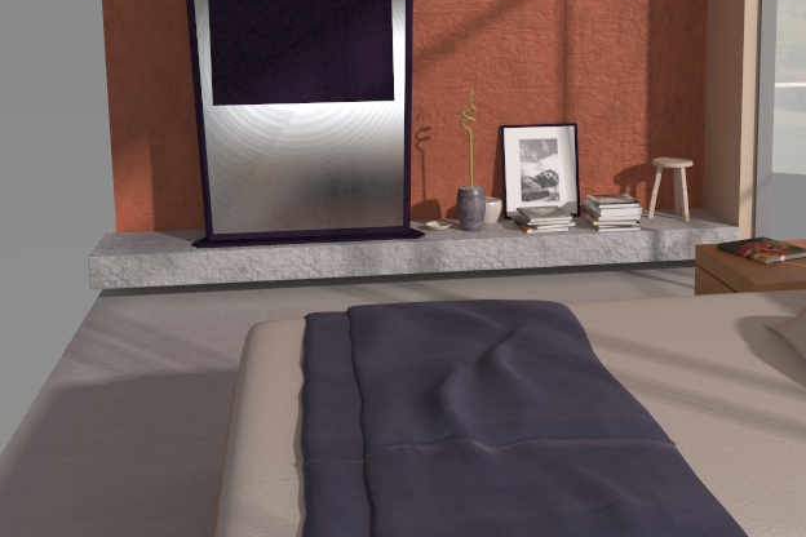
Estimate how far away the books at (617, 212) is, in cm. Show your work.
Endpoints: (584, 209), (642, 210)
Real span: about 32.8 cm
Span in pixels = sqrt((642 - 584)^2 + (210 - 209)^2) = 58 px
Focal length: about 1150 px
Distance from the camera = focal length * real span / span in pixels = 1150 * 32.8 / 58 = 650.3 cm
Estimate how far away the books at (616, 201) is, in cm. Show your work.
Endpoints: (584, 202), (639, 202)
Real span: about 31.1 cm
Span in pixels = 639 - 584 = 55 px
Distance from the camera = focal length * real span / span in pixels = 1150 * 31.1 / 55 = 650.3 cm
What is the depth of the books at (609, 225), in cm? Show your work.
Endpoints: (591, 223), (640, 228)
Real span: about 27.9 cm
Span in pixels = sqrt((640 - 591)^2 + (228 - 223)^2) = 49 px
Distance from the camera = focal length * real span / span in pixels = 1150 * 27.9 / 49 = 654.8 cm
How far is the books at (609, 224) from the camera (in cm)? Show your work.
Endpoints: (584, 217), (640, 224)
Real span: about 31.9 cm
Span in pixels = sqrt((640 - 584)^2 + (224 - 217)^2) = 56 px
Distance from the camera = focal length * real span / span in pixels = 1150 * 31.9 / 56 = 655.1 cm
